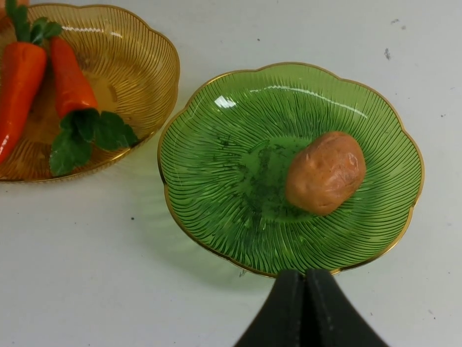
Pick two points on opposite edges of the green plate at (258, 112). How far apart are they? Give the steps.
Actual size ≈ 24.7 cm
Edges: (161, 176), (422, 161)
Size in pixels = √((422 - 161)² + (176 - 161)²) = 261 px
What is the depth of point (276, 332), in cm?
8.4
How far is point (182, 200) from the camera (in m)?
0.411
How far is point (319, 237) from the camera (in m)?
0.426
